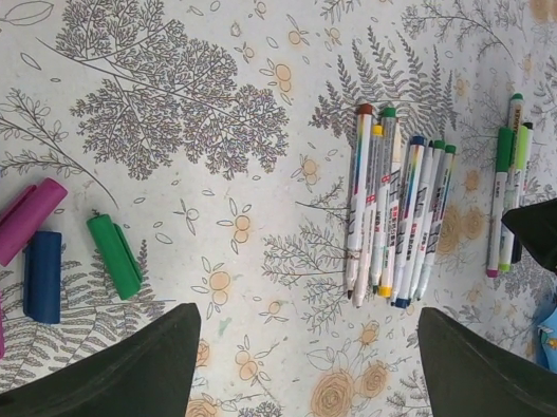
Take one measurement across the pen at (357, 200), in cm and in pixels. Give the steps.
True span ≈ 13.4 cm
Opposite edges: (350, 296), (365, 103)
Apparent span = sqrt((365 - 350)^2 + (296 - 103)^2) = 194 px
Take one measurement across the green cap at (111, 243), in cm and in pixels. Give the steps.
True span ≈ 4.0 cm
Opposite edges: (98, 216), (135, 292)
Apparent span = sqrt((135 - 98)^2 + (292 - 216)^2) = 85 px
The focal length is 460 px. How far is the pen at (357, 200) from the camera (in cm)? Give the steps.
Distance = focal length * true span / apparent span = 460 * 13.4 / 194 = 31.8 cm
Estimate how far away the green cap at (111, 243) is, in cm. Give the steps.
Distance = focal length * true span / apparent span = 460 * 4.0 / 85 = 21.6 cm
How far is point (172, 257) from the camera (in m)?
0.25
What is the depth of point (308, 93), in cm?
29.0
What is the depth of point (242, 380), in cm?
28.0
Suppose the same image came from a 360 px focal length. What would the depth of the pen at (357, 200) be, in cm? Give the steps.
Distance = focal length * true span / apparent span = 360 * 13.4 / 194 = 24.9 cm
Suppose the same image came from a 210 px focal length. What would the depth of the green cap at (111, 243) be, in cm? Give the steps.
Distance = focal length * true span / apparent span = 210 * 4.0 / 85 = 9.9 cm
